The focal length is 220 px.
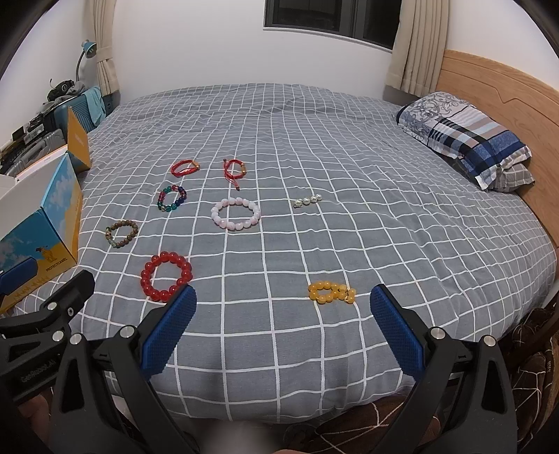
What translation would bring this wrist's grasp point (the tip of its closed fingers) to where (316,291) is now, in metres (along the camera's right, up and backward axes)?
(0.033, -0.035, -0.102)

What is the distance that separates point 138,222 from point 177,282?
0.504ft

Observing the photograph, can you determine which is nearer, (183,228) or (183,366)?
(183,366)

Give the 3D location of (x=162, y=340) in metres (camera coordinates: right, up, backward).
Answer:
(-0.051, -0.046, -0.069)

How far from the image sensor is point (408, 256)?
0.924ft

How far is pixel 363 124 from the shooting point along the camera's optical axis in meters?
0.82

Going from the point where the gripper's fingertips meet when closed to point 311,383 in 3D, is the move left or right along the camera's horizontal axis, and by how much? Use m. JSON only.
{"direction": "right", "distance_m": 0.024}

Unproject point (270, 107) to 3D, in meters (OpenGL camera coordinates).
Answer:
(-0.068, 0.532, -0.850)

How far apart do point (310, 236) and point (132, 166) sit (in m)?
0.46

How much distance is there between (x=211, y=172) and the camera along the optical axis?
40.2 centimetres

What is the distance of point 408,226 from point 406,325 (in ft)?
1.05

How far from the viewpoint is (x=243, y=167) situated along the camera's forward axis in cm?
42.7

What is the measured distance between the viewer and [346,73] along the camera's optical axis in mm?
1010

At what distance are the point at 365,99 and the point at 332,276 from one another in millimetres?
1198

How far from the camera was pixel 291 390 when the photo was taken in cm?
16.1

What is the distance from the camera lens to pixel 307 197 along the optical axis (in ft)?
1.21

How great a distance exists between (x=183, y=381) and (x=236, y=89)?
122.1 centimetres

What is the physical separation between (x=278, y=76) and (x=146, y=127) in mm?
779

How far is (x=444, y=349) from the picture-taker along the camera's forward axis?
53 millimetres

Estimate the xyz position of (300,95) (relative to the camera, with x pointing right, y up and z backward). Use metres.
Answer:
(0.075, 0.657, -0.929)

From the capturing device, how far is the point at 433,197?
40.2 cm

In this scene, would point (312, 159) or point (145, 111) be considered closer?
point (312, 159)

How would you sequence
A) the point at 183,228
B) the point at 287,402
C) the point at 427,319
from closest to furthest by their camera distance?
the point at 287,402
the point at 427,319
the point at 183,228

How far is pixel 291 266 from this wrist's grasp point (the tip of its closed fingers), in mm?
131

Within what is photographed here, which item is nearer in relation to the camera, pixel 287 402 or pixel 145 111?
pixel 287 402

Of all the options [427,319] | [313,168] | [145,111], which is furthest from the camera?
[145,111]

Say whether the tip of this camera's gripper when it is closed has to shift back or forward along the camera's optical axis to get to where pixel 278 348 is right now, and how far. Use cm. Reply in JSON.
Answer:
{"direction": "forward", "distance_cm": 5.4}
